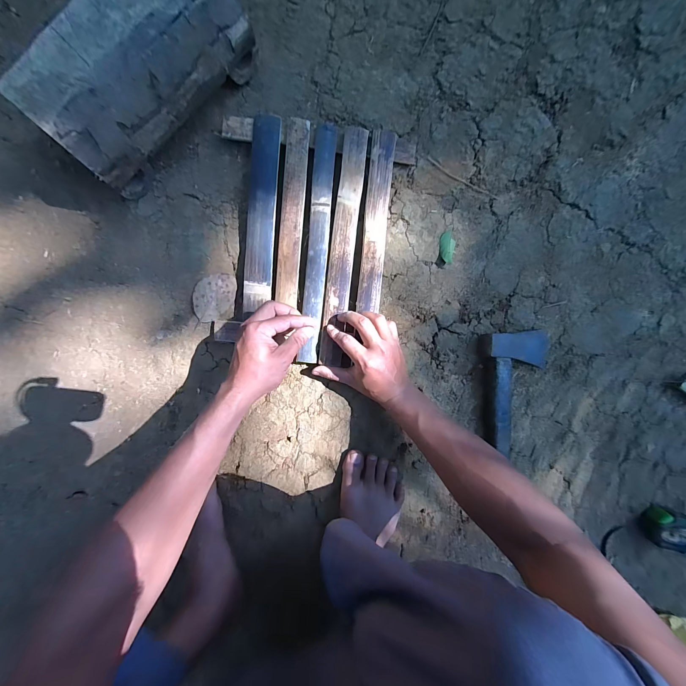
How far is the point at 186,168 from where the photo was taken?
456mm

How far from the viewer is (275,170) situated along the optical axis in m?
0.438

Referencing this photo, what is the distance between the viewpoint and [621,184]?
49.8cm

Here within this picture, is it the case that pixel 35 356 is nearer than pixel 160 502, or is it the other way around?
pixel 160 502

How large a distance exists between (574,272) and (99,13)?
28.68 inches

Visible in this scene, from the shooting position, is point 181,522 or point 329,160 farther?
point 329,160

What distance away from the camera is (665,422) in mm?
520

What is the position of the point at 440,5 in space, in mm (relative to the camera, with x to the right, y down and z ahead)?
(153, -528, 464)

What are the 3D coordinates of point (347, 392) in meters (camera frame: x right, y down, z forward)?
(0.007, 0.081, 0.483)

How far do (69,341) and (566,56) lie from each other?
0.897 metres

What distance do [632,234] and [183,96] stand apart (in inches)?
28.61

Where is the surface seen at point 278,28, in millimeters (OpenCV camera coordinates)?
(-99, -481, 455)

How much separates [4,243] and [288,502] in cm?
59.0

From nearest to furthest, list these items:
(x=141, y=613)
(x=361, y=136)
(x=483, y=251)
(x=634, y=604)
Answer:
(x=634, y=604), (x=141, y=613), (x=361, y=136), (x=483, y=251)

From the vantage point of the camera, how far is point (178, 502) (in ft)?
0.962

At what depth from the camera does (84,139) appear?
13.90 inches

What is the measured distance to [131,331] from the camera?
467mm

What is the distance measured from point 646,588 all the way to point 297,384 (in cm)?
77.5

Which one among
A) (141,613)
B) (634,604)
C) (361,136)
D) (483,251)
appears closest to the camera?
(634,604)

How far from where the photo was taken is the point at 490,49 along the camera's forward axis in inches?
18.41

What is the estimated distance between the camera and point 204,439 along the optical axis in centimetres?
31.7

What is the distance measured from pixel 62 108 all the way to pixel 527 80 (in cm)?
63.7
